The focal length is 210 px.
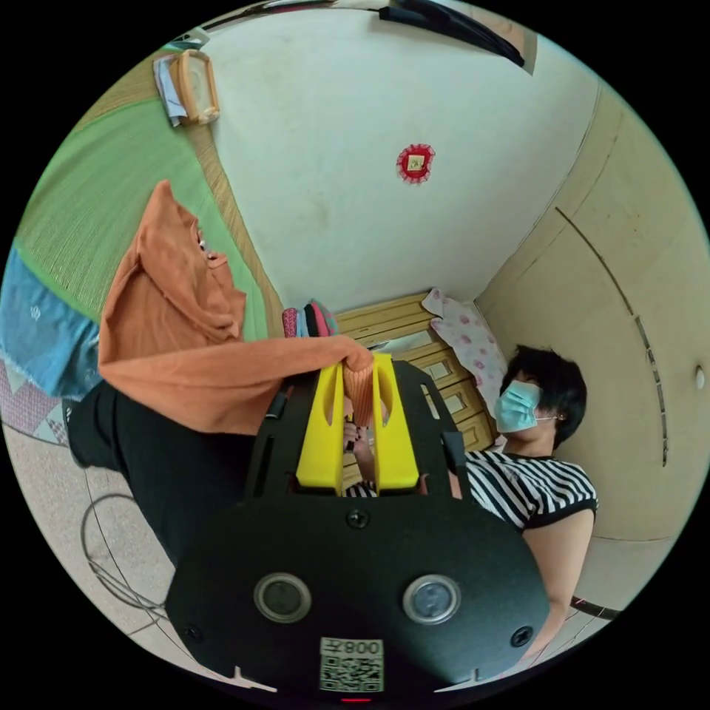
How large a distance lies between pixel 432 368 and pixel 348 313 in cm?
93.5

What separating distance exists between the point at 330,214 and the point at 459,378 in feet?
5.388

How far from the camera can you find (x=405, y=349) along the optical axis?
1902 millimetres

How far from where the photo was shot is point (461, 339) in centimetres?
183.3

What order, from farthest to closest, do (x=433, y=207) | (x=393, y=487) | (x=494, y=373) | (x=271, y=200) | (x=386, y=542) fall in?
(x=494, y=373) > (x=433, y=207) > (x=271, y=200) > (x=393, y=487) > (x=386, y=542)

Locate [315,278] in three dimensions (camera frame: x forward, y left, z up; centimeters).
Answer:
(144.9, 31.8, 61.8)

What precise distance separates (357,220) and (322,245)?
0.892 feet

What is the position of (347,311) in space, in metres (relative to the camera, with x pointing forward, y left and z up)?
(1.956, 0.099, 0.481)

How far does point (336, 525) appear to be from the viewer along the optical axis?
45 millimetres

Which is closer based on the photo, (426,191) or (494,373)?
(426,191)

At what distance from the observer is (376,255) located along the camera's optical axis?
1.420 meters

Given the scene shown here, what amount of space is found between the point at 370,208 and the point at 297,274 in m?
0.659

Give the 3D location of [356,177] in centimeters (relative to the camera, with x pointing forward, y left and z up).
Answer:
(81.9, 0.7, 94.8)

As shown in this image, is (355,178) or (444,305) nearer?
(355,178)

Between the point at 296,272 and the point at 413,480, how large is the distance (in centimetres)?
150.4

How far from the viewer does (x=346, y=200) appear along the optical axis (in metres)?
0.934

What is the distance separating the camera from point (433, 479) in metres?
0.060

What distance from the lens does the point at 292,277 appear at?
1361 mm

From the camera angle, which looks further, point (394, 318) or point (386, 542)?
point (394, 318)

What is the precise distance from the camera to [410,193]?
981 mm

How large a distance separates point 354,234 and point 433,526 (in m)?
1.432

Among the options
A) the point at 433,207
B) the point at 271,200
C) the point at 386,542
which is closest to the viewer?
the point at 386,542

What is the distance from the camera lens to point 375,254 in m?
1.411
